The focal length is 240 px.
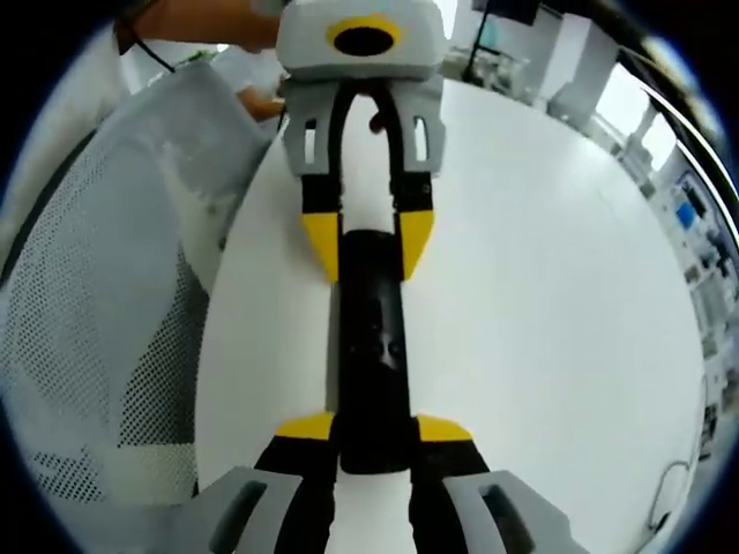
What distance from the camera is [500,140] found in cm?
30.2

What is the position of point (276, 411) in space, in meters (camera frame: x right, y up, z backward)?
(-0.061, -0.074, -0.135)

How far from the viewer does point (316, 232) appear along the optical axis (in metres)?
0.145

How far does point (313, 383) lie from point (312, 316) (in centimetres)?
4.5

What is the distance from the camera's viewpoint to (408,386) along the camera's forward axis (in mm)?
126

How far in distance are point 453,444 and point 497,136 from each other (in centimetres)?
43.7

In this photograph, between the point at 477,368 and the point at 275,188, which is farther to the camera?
the point at 275,188

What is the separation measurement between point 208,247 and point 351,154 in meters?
1.032

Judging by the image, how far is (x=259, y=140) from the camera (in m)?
0.240

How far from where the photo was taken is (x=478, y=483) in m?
0.050

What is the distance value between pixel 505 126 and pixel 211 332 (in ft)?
1.821

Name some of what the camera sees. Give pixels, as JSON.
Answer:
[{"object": "chair", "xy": [104, 300]}]

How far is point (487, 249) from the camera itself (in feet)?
0.652

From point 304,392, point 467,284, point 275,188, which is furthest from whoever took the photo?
point 275,188

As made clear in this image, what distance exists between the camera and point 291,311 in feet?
0.533

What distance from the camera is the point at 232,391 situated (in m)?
0.136

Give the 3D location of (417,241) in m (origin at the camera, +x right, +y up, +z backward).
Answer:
(0.029, 0.034, -0.149)
